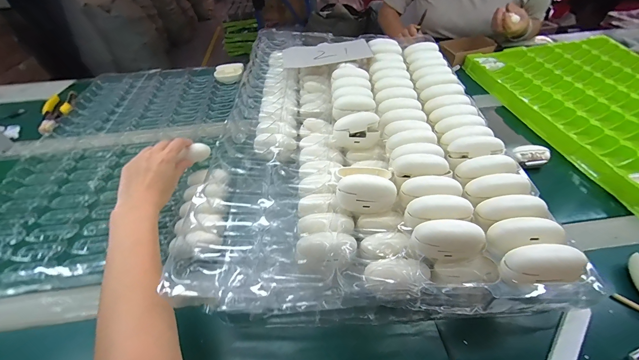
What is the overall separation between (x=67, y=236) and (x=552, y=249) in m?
0.60

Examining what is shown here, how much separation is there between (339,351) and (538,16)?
3.633 feet

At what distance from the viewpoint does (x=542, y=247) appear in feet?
0.80

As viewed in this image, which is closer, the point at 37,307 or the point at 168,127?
the point at 37,307

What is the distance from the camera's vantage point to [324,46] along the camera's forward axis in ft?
1.89

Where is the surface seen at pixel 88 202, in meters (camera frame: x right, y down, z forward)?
(-0.382, 0.038, 0.454)

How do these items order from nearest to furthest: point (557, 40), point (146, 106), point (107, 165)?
1. point (107, 165)
2. point (146, 106)
3. point (557, 40)

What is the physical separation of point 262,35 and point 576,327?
2.293 ft

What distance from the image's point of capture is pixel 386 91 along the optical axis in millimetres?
463

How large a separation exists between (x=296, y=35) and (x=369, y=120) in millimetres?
356

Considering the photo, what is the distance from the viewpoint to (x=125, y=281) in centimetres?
25.0

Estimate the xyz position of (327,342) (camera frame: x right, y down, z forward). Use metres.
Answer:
(0.009, 0.178, 0.300)

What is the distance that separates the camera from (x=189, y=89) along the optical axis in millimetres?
689

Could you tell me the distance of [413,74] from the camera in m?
0.51

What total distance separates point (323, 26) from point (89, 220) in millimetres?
1877

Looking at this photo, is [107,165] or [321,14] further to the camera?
[321,14]

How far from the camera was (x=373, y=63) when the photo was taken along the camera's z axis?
526 millimetres

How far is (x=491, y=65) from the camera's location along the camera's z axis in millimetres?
676

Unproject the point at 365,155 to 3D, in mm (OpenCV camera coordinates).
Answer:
(71, -38, 424)

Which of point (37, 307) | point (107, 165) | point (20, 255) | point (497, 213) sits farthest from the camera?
point (107, 165)

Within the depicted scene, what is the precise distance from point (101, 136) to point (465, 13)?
1.00 metres

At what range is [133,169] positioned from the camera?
1.170ft
